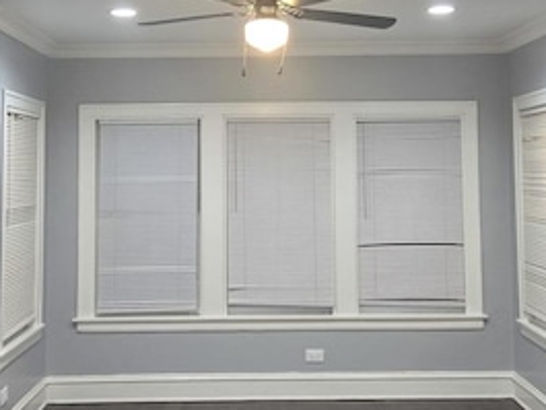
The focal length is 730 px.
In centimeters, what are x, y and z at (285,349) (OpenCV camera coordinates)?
(9, 109, 578)

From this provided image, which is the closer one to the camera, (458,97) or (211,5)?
(211,5)

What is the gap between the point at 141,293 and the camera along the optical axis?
574 cm

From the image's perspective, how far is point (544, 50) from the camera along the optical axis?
4860mm

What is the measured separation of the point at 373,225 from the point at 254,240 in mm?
937

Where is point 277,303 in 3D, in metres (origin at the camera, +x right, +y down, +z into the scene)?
(0.03, 0.75, 5.80)

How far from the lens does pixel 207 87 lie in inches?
221

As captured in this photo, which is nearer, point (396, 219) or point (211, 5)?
point (211, 5)

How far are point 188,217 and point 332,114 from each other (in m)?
1.38

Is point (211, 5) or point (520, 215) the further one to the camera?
point (520, 215)

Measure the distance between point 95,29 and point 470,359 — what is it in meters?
3.71

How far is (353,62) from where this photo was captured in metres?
5.65

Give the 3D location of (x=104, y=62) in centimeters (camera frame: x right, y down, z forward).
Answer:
(-131, -110, 555)

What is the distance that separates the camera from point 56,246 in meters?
5.64

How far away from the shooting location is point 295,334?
5778 mm

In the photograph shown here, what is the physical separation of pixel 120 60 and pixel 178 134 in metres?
0.73

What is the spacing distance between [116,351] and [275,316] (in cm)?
124

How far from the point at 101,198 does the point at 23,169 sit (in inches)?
32.2

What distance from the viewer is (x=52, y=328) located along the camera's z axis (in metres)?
5.67

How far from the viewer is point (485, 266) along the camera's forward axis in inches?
227

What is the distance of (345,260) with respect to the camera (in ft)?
18.9
